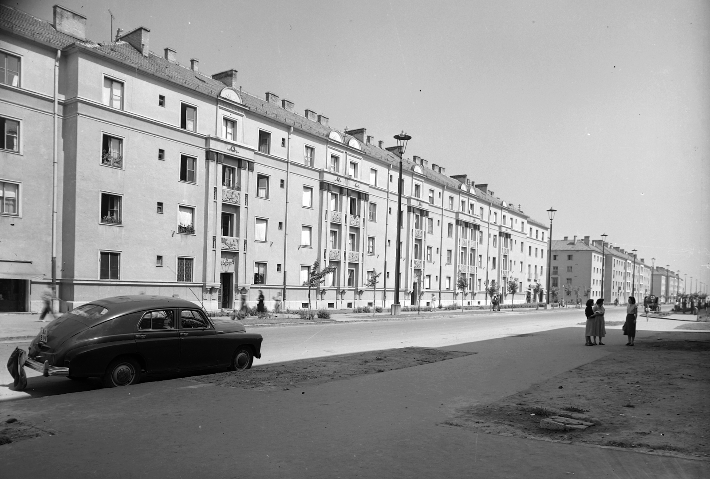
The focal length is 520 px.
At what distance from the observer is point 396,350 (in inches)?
584

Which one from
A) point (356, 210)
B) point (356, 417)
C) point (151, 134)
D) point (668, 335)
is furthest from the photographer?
point (356, 210)

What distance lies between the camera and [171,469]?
16.1 feet

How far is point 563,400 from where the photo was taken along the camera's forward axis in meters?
8.37

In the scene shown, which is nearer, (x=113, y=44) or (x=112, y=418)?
(x=112, y=418)

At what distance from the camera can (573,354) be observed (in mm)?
15234

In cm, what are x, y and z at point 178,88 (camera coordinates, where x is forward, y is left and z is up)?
(3008, 1019, 874)

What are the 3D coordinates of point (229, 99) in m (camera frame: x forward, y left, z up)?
(32.91, 7.95, 8.86)

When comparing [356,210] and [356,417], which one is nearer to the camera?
[356,417]

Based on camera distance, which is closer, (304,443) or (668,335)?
(304,443)

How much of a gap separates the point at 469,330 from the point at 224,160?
1850cm

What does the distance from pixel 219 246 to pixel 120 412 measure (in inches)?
1011

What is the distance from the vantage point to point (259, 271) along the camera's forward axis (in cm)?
3534

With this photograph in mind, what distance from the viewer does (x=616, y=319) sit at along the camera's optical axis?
38.6 meters

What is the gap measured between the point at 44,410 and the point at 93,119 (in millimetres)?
22490

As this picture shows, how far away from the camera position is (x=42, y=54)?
81.0 feet

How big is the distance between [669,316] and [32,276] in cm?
4878

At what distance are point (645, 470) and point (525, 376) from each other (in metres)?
6.06

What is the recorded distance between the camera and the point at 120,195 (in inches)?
1070

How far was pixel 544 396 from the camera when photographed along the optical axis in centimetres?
870

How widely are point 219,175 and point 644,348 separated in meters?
24.4

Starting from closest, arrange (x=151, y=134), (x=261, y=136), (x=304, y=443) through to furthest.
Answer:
(x=304, y=443), (x=151, y=134), (x=261, y=136)

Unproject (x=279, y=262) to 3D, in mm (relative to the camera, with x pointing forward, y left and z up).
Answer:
(36688, 5332, -1626)
